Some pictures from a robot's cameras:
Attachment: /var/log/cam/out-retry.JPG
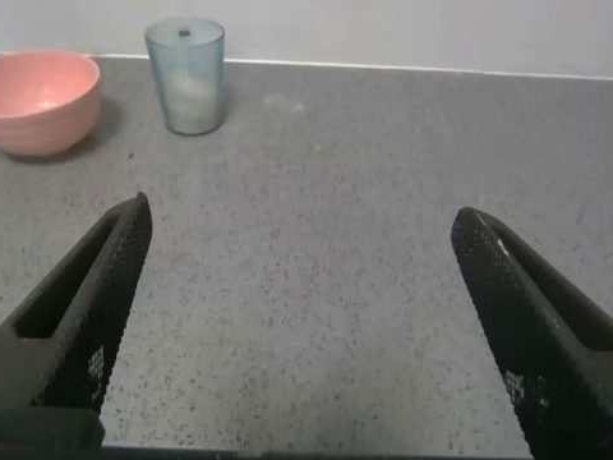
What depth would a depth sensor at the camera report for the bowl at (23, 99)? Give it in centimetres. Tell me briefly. About 44.6 cm.
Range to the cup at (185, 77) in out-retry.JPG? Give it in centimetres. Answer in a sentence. It's roughly 42.7 cm from the lens.
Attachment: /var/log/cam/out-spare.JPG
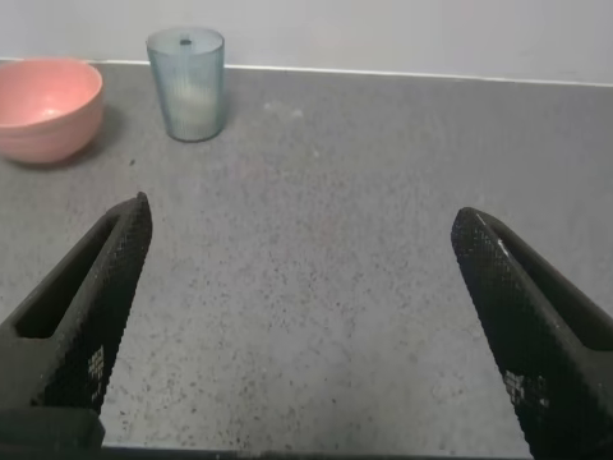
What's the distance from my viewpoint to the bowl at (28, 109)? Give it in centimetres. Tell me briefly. Maybe 45.7 cm.
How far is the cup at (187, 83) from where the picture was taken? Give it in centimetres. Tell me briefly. Close to 43.5 cm.
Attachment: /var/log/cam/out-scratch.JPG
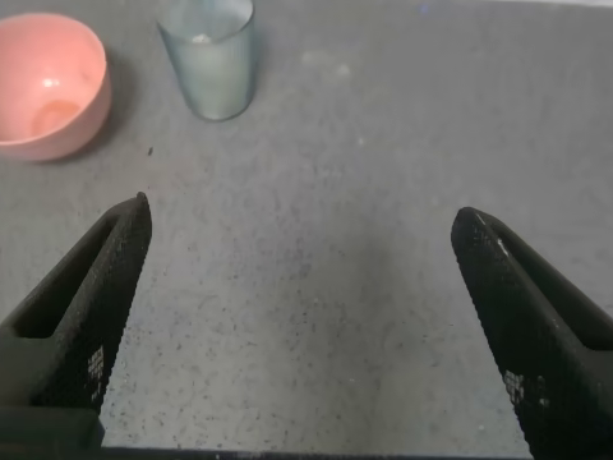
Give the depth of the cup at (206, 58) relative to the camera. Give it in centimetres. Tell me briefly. 34.0 cm or so.
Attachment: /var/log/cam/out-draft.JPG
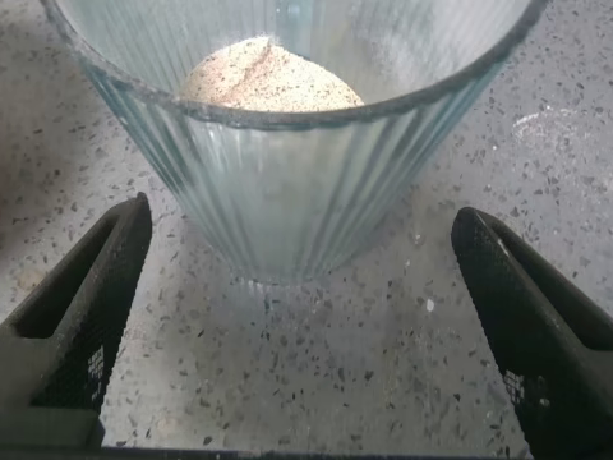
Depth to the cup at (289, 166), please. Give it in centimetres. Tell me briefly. Roughly 6.3 cm.
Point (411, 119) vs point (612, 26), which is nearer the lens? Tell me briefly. Point (411, 119), it seems.
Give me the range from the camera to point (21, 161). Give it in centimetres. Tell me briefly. Estimated at 16.6 cm.
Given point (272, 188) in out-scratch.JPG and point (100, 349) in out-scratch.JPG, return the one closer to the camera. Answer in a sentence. Point (100, 349) in out-scratch.JPG is the nearer one.
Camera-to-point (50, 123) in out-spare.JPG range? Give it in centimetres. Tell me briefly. Maybe 37.4 cm.
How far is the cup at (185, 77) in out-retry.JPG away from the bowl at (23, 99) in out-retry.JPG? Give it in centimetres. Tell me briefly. About 19.9 cm apart.
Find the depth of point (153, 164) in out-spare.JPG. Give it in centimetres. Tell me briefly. 45.5 cm from the camera.
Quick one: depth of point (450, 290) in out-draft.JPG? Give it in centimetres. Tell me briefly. Depth: 15.9 cm.
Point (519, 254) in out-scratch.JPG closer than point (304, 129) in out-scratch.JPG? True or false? True.
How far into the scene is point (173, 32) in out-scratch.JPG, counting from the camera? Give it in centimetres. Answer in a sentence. The depth is 33.9 cm.
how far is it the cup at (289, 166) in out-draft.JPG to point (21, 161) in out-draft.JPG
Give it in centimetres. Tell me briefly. 15.9 cm
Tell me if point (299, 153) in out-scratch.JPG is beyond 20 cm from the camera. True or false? True.
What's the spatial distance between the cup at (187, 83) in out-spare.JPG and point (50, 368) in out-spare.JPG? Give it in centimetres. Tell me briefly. Just about 42.0 cm.
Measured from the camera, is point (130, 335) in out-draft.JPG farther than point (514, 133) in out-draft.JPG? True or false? False.
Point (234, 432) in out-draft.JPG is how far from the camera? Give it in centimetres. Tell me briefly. 13.4 cm, roughly.
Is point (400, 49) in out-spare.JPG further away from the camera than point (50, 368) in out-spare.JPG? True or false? True.
